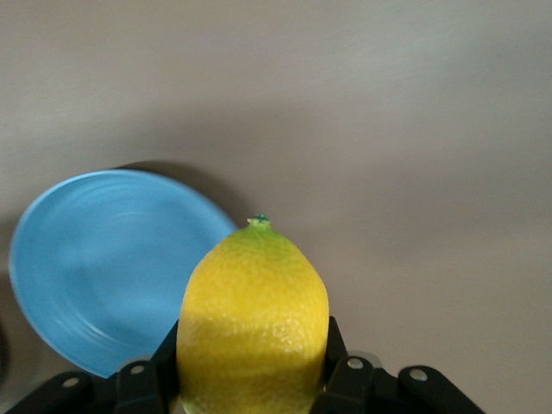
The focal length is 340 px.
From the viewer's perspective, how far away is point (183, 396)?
0.119m

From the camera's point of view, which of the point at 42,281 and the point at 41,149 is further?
the point at 42,281

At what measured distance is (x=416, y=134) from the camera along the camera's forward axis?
256 mm

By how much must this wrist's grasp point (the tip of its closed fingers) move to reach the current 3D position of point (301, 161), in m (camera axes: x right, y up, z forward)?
(0.029, 0.097, 0.102)

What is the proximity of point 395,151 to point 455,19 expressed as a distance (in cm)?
9.8

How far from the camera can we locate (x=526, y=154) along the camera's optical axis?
258 mm

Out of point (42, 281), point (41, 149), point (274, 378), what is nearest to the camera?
point (274, 378)

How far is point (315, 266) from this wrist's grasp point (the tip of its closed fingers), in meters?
0.138

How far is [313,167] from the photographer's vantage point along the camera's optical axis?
26.7 cm

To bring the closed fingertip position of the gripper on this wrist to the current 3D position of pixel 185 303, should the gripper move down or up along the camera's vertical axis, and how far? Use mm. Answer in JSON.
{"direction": "up", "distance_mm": 24}

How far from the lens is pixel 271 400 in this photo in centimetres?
11.0

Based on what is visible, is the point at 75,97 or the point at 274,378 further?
the point at 75,97

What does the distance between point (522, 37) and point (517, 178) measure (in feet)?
0.337

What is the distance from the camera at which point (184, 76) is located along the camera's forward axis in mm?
249

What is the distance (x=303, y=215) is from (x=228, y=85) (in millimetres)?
118

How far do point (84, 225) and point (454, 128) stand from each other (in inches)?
12.20

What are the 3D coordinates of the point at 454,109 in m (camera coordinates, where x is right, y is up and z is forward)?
(0.133, 0.075, 0.249)

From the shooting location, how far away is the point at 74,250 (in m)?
0.290

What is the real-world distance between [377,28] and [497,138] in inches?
4.90

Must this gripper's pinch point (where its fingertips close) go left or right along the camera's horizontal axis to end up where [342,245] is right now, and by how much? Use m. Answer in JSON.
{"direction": "right", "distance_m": 0.066}

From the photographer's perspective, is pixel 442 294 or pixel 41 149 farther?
pixel 442 294

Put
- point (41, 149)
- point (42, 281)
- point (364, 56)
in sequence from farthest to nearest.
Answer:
point (42, 281)
point (41, 149)
point (364, 56)

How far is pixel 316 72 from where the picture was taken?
0.245 metres

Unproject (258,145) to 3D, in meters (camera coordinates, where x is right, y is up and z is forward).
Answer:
(-0.016, 0.050, 0.263)

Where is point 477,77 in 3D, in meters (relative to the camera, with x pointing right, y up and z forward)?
(0.146, 0.096, 0.242)

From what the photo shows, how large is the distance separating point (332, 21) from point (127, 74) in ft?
0.512

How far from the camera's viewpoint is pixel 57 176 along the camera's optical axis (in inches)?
10.89
